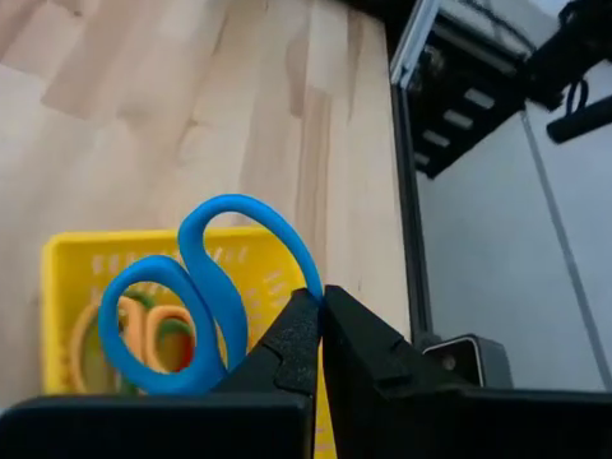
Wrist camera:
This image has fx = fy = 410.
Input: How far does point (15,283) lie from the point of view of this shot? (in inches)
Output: 7.5
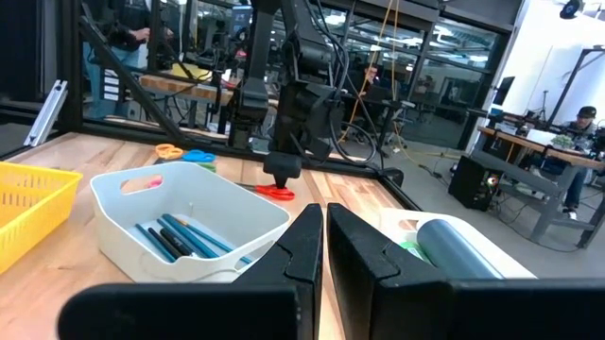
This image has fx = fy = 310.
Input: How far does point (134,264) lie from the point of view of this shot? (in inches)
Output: 11.8
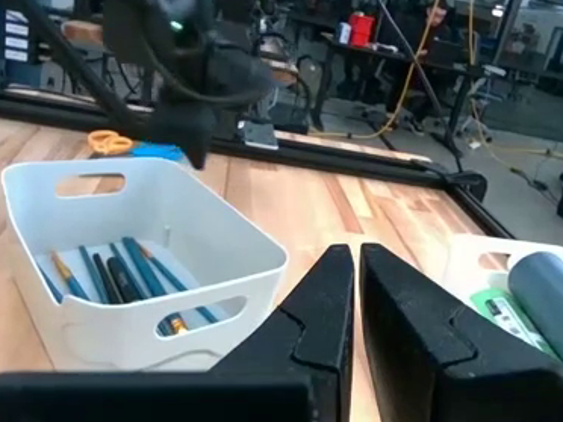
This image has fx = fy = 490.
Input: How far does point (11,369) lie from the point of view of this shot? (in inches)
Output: 12.2
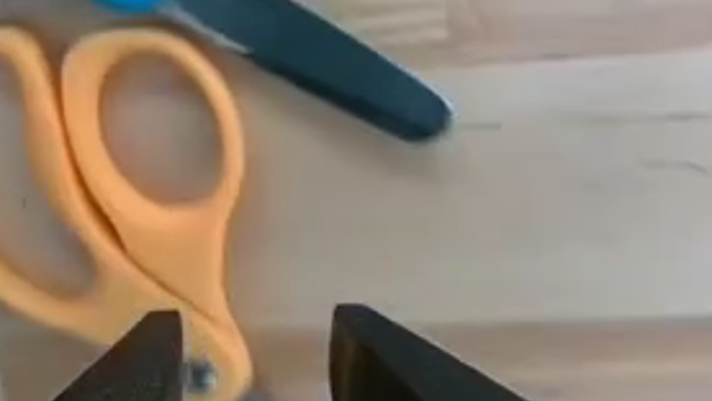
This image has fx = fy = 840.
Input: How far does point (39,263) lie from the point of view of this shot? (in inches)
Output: 5.5
